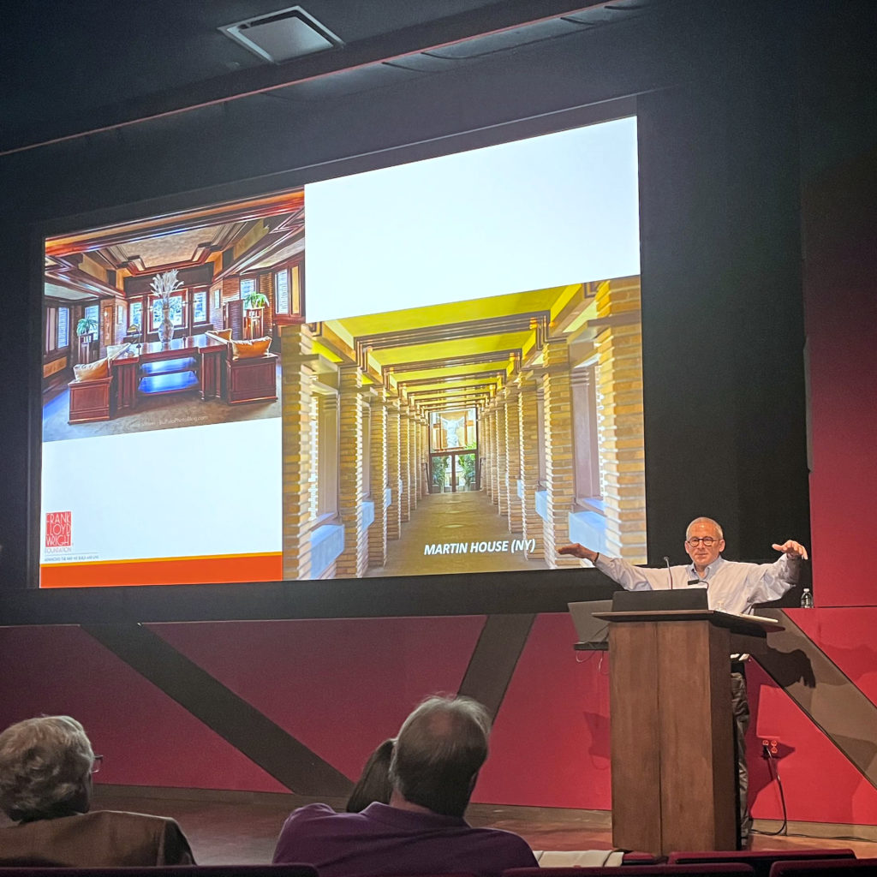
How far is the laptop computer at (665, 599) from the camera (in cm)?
310.2
